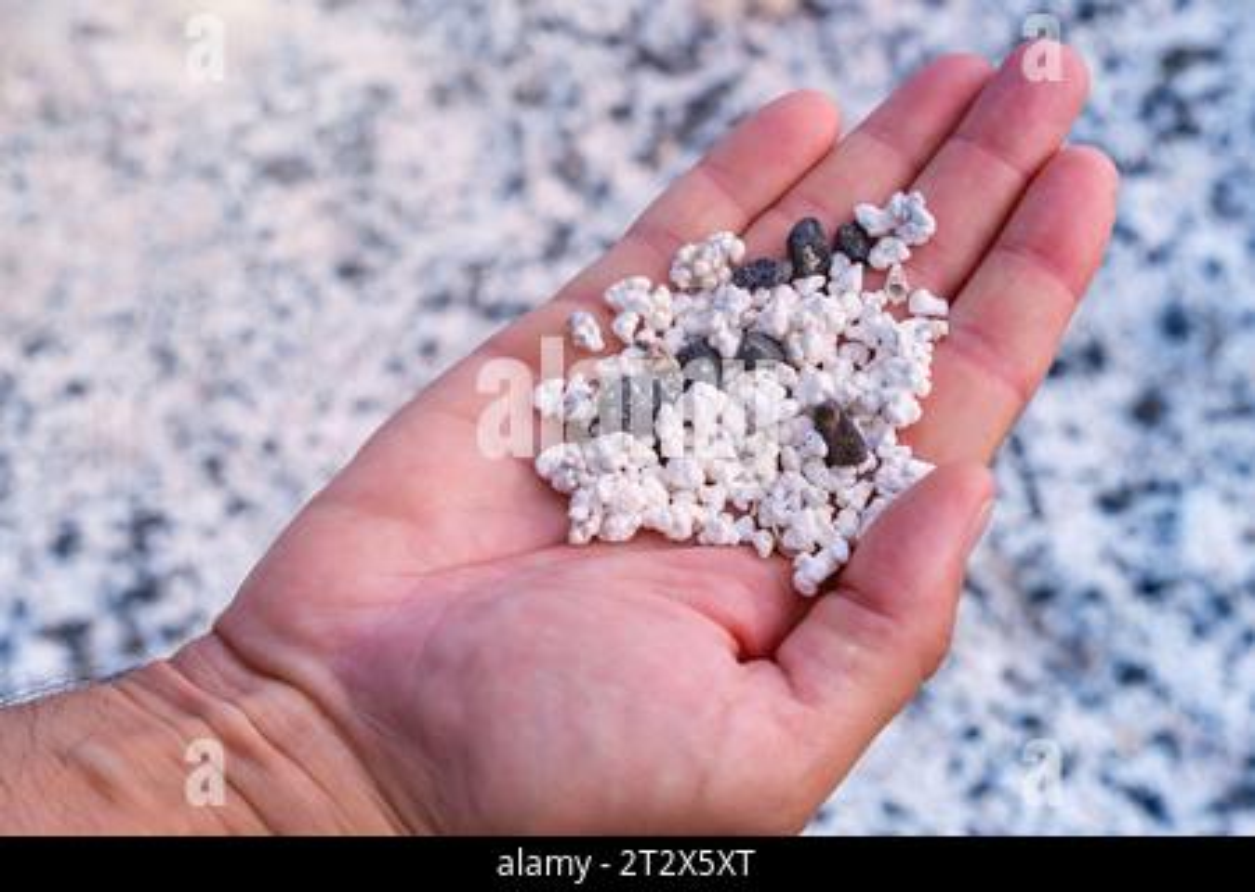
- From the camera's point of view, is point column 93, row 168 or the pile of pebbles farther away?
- point column 93, row 168
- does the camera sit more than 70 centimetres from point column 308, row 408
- no
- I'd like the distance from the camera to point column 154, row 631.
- 44.3 centimetres
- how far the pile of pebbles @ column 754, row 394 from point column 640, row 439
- 2.2 centimetres
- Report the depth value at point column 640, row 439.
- 41.2 centimetres
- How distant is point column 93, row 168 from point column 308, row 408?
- 7.8 centimetres
